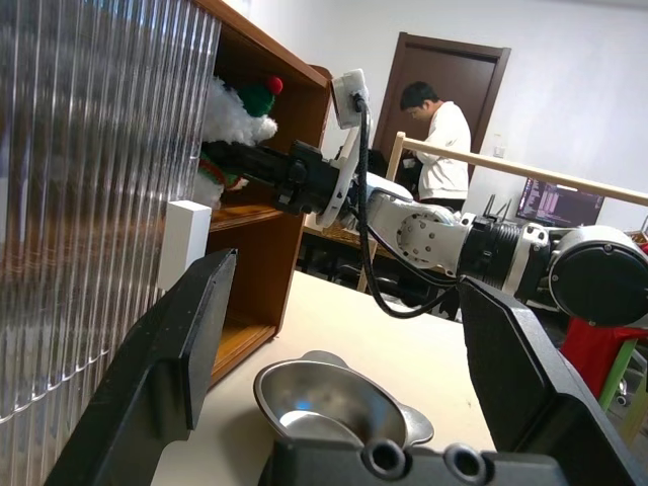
Who's closer to the camera, the surface at column 360, row 134 or the surface at column 565, row 400? Reply in plain English.
Answer: Looks like the surface at column 565, row 400.
Please compute the straight-line distance between the surface at column 114, row 176 and the surface at column 565, row 400. Reply in plain English.
Answer: That's roughly 21.4 centimeters.
Depth reading at the surface at column 513, row 370? Reply in plain English.
Answer: Its depth is about 8.0 centimeters.
The surface at column 167, row 163 and the surface at column 70, row 253: which one is nearer to the camera? Reply in plain English.
Answer: The closer one is the surface at column 70, row 253.
Which is closer to the camera if you compare the surface at column 401, row 441 and the surface at column 114, row 176? Reply in plain English.
Answer: It looks like the surface at column 114, row 176 is nearer.
